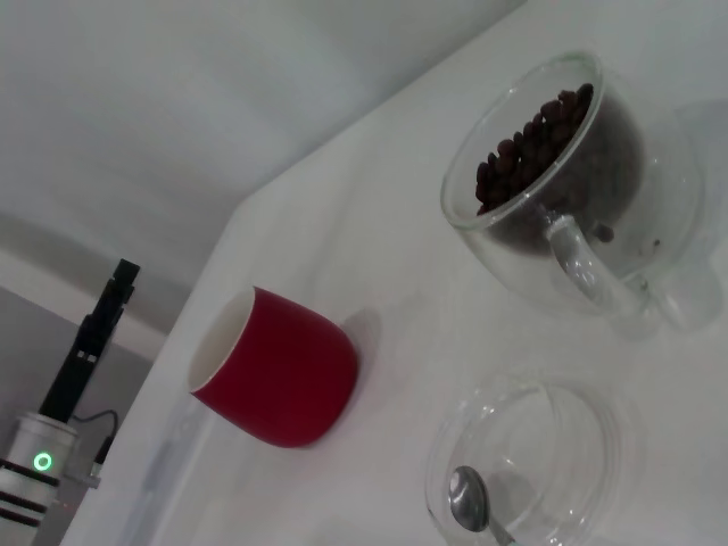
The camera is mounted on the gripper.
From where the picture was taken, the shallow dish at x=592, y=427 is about 279 millimetres away.
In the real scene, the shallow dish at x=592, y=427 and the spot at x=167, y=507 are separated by 459 millimetres, point to point.
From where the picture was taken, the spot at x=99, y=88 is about 914 millimetres away.
